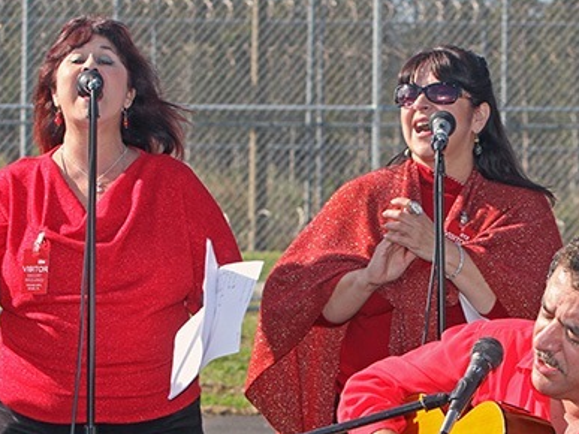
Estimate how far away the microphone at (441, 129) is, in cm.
522.3
